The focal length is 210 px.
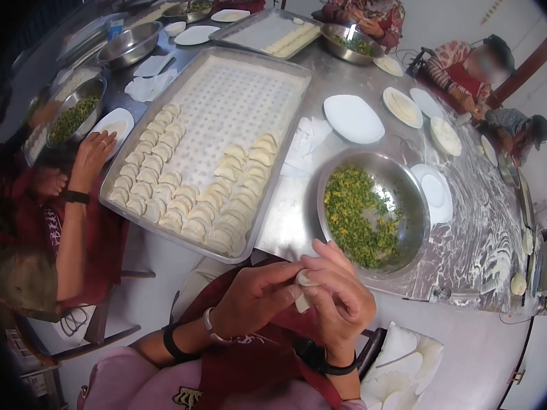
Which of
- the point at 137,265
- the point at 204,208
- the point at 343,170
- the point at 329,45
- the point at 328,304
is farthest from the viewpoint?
the point at 137,265

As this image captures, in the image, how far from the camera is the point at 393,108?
1.949 ft

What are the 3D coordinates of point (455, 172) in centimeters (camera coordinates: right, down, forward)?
(68.6, -12.7, 57.2)

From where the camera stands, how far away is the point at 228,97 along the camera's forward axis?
52.6cm

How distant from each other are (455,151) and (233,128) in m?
0.76

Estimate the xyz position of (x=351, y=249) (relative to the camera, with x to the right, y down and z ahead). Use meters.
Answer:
(0.161, 0.092, 0.412)

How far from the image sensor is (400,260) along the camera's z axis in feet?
1.27

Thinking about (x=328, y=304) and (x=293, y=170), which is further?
(x=293, y=170)

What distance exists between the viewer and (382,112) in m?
0.59

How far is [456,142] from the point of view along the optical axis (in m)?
0.55

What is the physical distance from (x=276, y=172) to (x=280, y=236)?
0.15m

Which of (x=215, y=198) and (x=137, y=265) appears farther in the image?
(x=137, y=265)

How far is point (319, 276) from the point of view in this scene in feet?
0.67

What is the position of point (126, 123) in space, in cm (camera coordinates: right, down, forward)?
(-42.0, -22.6, 45.6)

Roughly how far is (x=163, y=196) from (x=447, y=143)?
2.862 feet

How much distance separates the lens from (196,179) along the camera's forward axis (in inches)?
17.58

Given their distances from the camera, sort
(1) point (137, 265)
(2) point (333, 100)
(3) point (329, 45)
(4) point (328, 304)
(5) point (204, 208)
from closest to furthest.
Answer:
(4) point (328, 304) → (5) point (204, 208) → (2) point (333, 100) → (3) point (329, 45) → (1) point (137, 265)

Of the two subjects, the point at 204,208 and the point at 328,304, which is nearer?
the point at 328,304

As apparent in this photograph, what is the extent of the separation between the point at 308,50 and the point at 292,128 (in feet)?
1.63

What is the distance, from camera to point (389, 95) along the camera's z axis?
0.61 metres

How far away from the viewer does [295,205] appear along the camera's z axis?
18.78 inches

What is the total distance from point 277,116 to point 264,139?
0.331ft

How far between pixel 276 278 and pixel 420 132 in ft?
2.40
